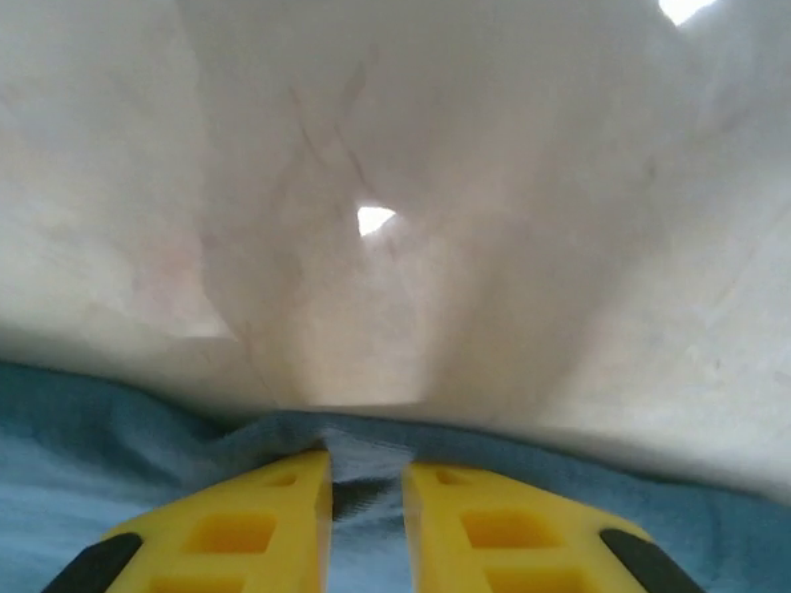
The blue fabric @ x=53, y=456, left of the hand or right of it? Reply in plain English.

To grasp the blue fabric, the jaws have to slide left.

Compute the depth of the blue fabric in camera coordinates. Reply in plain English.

The distance from the camera to the blue fabric is 77 mm.

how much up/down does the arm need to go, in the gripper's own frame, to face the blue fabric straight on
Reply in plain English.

The end-effector-frame vertical offset from the gripper line to the blue fabric comes out to 15 mm up.

